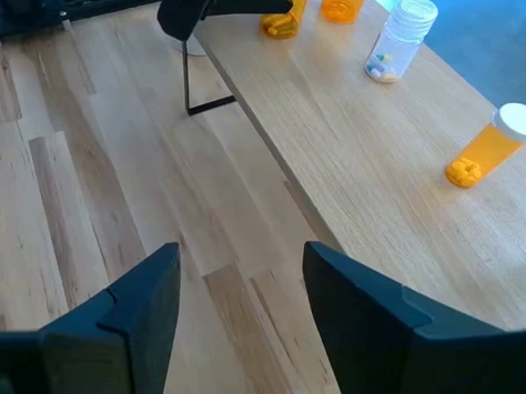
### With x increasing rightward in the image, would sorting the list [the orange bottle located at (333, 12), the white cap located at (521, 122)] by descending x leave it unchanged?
no

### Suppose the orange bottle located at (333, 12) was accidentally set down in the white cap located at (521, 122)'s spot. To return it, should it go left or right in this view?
left

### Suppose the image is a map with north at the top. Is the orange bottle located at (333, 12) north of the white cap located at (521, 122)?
yes

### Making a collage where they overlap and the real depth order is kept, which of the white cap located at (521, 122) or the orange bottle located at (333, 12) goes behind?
the orange bottle

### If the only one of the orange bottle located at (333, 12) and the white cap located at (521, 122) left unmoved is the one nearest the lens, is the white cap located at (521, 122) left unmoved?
yes

